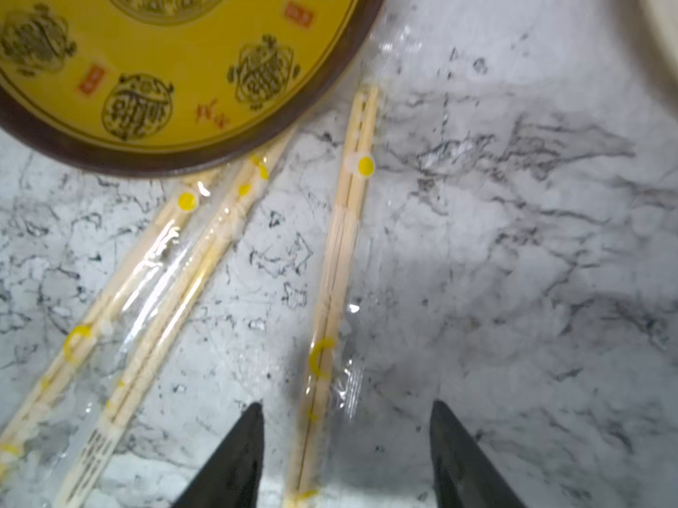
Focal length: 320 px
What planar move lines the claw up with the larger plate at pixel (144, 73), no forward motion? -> Adjust 7.0 centimetres to the left and 8.8 centimetres up.
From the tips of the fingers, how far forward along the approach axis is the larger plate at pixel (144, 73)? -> Close to 5.7 centimetres.
